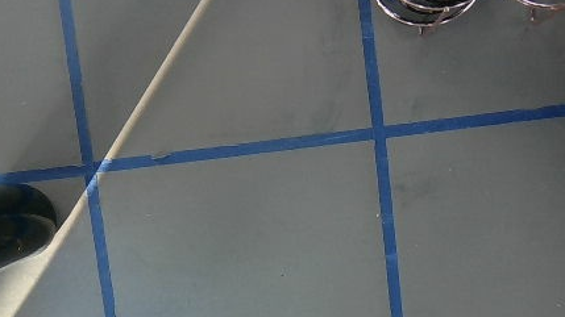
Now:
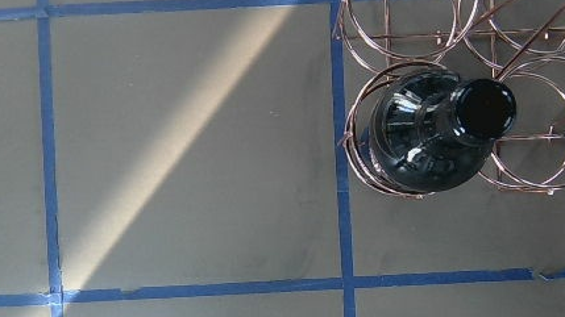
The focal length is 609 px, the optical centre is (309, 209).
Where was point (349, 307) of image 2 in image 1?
[381, 157]
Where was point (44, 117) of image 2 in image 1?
out of view
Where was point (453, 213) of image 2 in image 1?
[485, 52]
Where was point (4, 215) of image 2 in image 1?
[30, 89]
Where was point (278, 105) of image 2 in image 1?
out of view
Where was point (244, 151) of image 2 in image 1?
[263, 4]
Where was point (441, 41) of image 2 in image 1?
out of view
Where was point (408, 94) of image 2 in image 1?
out of view
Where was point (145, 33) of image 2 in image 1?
out of view
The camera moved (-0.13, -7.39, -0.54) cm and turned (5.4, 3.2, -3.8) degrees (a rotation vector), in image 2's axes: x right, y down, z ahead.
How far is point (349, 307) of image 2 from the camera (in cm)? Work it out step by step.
Match in image 1: (381, 157)
Lens distortion: small
With the camera's turn undone = (381, 157) rotated by (-5.4, -3.2, 3.8) degrees = (348, 218)
Parallax in y = 218 − 307 = -89 px
Pixels from centre = 218 − 209 = 9 px
Depth = (focal length × move down − pixels from centre × move ahead) / parallax = (609 × (-7.39) − 9 × (-0.54)) / (-89) = (-4500.51 − (-4.86)) / (-89) = -4495.65 / (-89) = 50.5 cm
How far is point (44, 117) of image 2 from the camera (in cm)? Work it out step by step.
Match in image 1: out of view, so can't triangulate
Depth by eye ≈ 50.7 cm
